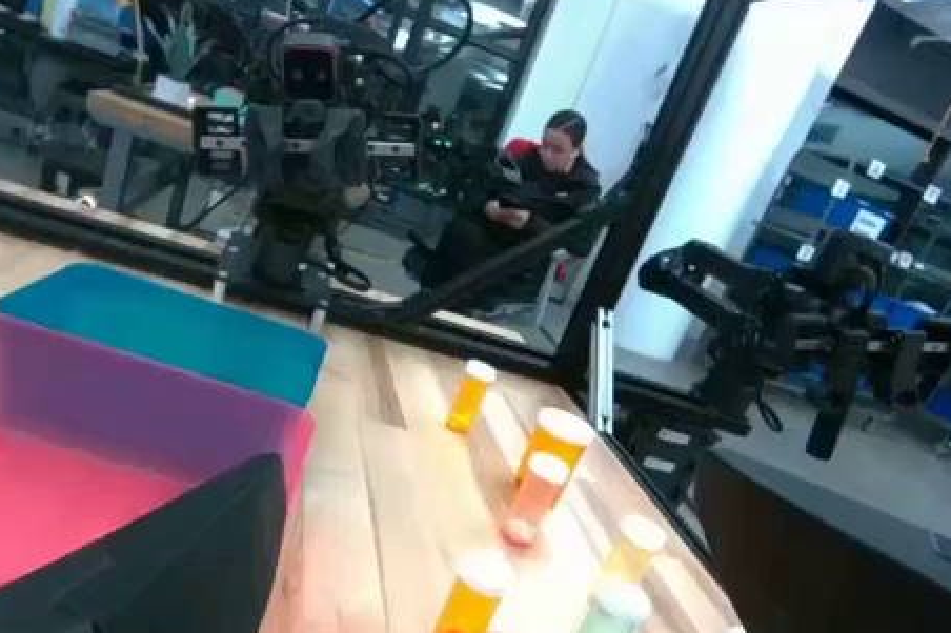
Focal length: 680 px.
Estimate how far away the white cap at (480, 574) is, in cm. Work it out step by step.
True size: about 2.7 cm
Endpoints: (457, 574), (514, 574)
Size in the image = 514 - 457 = 57 px
Depth = focal length * true size / size in the image = 680 * 2.7 / 57 = 32.2 cm
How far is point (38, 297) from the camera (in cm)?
44.1
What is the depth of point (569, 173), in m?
2.570
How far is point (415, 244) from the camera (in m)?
2.537
